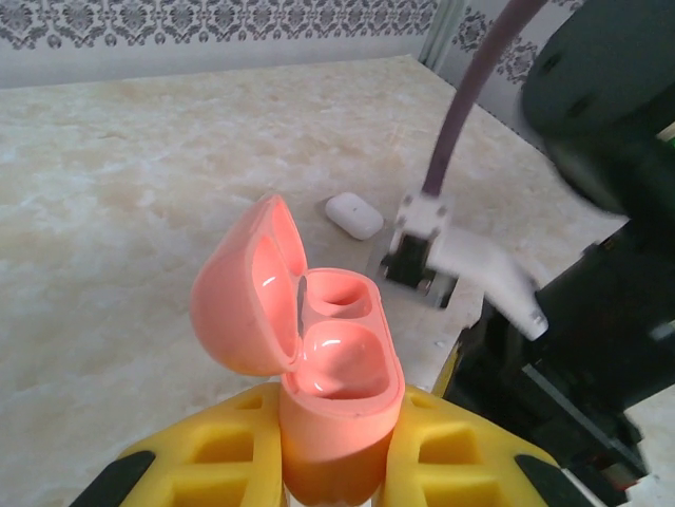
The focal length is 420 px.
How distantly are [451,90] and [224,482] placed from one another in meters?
0.81

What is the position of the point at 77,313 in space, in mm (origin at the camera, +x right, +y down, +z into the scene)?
(-190, 42, 309)

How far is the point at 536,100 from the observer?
0.12 m

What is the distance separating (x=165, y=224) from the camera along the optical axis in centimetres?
38.5

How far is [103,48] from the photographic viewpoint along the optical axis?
500 mm

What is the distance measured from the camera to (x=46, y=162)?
0.40 meters

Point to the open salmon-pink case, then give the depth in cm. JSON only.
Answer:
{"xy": [338, 350], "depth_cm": 7.9}

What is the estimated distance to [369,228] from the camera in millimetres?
425

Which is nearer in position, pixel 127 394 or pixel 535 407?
pixel 535 407

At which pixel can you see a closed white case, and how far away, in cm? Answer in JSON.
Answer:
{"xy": [353, 214], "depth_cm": 42.8}

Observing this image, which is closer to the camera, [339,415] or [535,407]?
[339,415]

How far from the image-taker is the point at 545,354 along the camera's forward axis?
16.2cm

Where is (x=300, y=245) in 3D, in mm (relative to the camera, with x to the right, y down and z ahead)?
(-8, -3, 107)

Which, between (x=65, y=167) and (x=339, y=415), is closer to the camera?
(x=339, y=415)

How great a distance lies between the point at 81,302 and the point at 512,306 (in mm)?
304

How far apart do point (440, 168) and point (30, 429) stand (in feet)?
0.93

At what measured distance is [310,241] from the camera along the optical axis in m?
0.42

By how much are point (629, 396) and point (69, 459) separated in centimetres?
29.4

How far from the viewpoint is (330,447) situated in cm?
6.5
